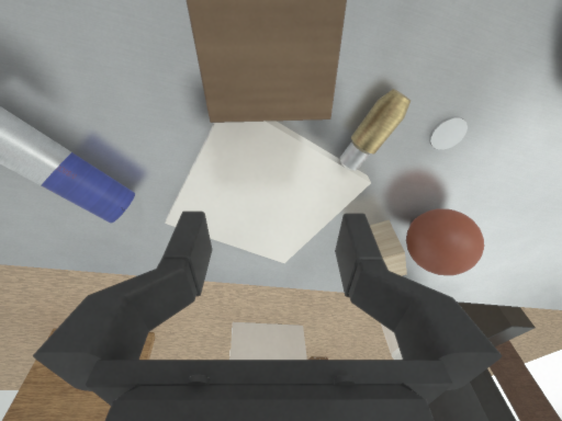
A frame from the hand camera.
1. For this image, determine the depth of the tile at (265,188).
The tile at (265,188) lies at roughly 15 centimeters from the camera.
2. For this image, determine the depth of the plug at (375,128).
The plug at (375,128) lies at roughly 12 centimeters from the camera.
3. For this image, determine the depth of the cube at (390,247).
The cube at (390,247) lies at roughly 17 centimeters from the camera.
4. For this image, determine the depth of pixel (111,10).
Pixel (111,10) lies at roughly 10 centimeters from the camera.
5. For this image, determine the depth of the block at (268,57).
The block at (268,57) lies at roughly 7 centimeters from the camera.
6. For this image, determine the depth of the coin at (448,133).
The coin at (448,133) lies at roughly 14 centimeters from the camera.
